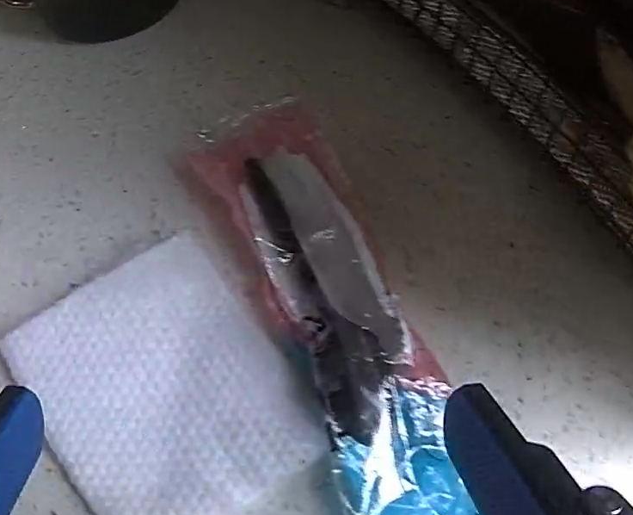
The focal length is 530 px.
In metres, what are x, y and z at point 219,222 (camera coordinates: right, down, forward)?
(-0.039, -0.014, 0.210)

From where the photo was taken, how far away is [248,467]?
0.539ft

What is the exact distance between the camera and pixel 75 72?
0.25 meters

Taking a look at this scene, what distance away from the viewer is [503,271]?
0.686ft

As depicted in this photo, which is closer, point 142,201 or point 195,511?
point 195,511

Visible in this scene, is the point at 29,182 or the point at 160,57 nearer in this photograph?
the point at 29,182

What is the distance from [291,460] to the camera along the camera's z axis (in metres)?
0.17

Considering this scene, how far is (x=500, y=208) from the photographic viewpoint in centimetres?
22.4

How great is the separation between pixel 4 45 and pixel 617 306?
360 millimetres

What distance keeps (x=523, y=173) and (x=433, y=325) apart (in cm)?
9.4

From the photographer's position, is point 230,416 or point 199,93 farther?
point 199,93

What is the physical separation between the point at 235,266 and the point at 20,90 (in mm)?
163

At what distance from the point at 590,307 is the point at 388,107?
0.438 ft

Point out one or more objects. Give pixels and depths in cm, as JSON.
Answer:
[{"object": "white napkin", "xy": [156, 388], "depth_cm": 17.4}]

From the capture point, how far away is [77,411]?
166 millimetres

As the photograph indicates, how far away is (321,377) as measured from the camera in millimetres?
171

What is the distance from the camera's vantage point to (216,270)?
0.20 metres

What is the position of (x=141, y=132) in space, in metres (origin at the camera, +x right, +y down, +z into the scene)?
(-0.081, -0.059, 0.230)
